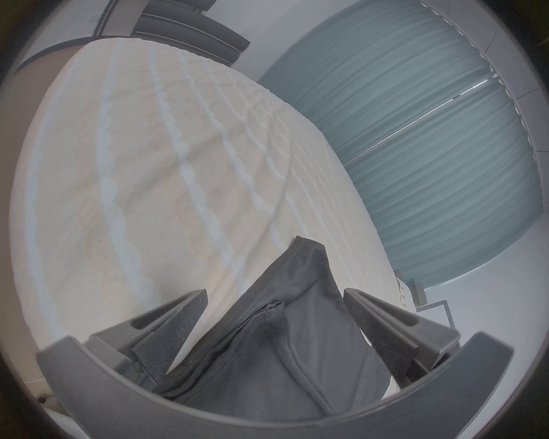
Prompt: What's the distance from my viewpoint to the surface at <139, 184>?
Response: 96 millimeters

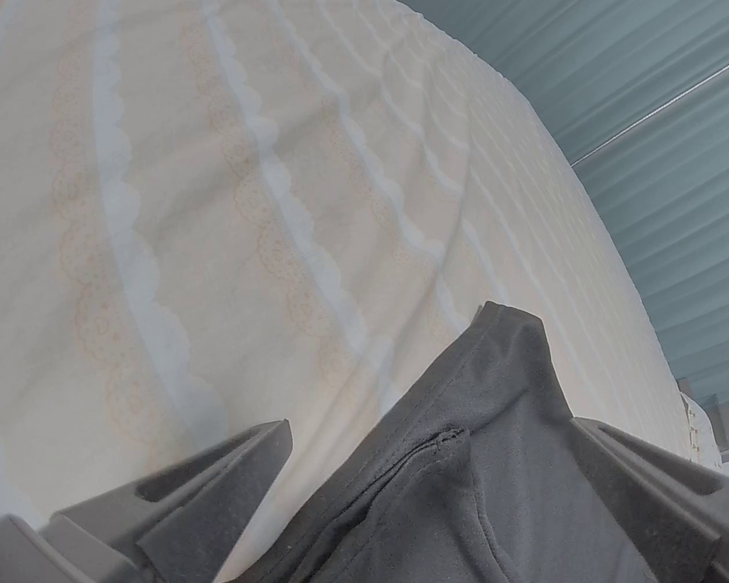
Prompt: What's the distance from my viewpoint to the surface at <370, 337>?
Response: 146 millimeters

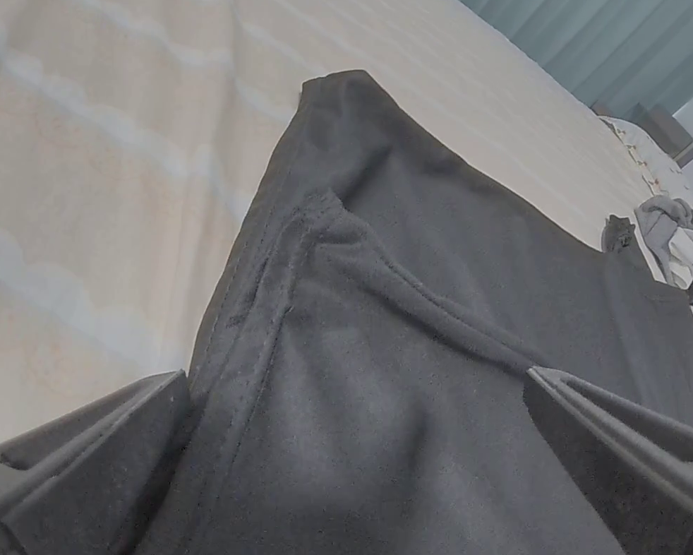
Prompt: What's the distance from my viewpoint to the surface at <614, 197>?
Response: 566 millimeters

